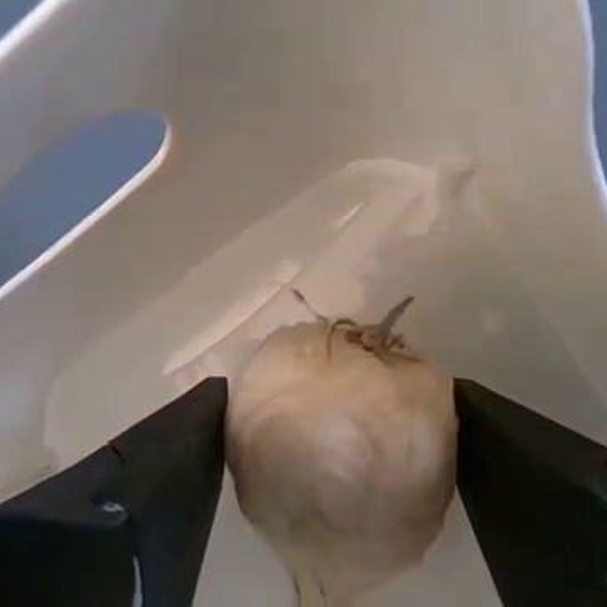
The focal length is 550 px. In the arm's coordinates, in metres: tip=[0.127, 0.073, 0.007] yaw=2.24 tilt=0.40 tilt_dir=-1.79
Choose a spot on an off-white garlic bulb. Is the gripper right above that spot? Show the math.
Off-white garlic bulb: pixel (343, 442)
Spot straight below the gripper: (321, 404)
Error right in the image ≈ 0.007 m
Error up in the image ≈ -0.001 m
Image right, in the arm's axes = (cos(yaw), sin(yaw)) = (cos(2.24), sin(2.24)) = (-0.620, 0.784)
Image up, in the arm's axes = (-sin(yaw), cos(yaw)) = (-0.784, -0.620)
Move = error right · image right + error up · image up = 0.007 · (-0.620, 0.784) + (-0.001) · (-0.784, -0.620) = (-0.004, 0.006) m
Target = tip + move = (0.127, 0.073) + (-0.004, 0.006) = (0.123, 0.079) m
Length of the move = √((-0.004)² + 0.006²) = 0.007 m
Lined up (within 0.02 m)? 0.007 < 0.02, so yes
